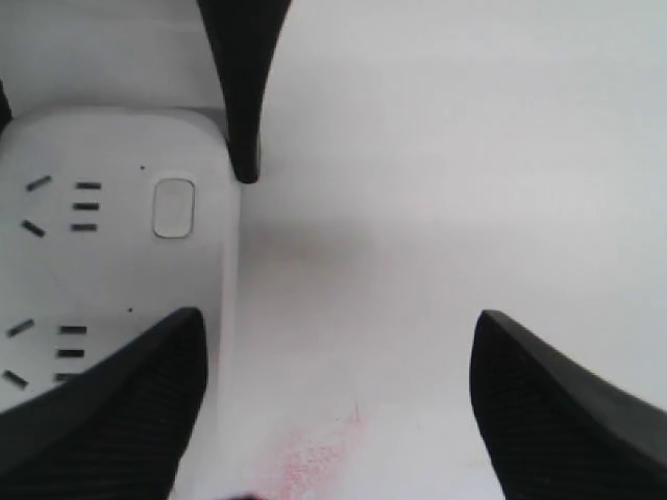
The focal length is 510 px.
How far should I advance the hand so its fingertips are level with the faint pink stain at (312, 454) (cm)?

~3.3 cm

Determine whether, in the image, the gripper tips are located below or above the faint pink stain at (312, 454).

above

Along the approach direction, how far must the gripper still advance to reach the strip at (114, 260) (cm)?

~3.5 cm

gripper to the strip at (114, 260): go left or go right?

left

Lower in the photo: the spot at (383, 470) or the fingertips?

the spot at (383, 470)

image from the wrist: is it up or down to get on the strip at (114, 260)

up

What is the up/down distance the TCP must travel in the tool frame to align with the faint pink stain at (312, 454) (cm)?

down by 5.6 cm

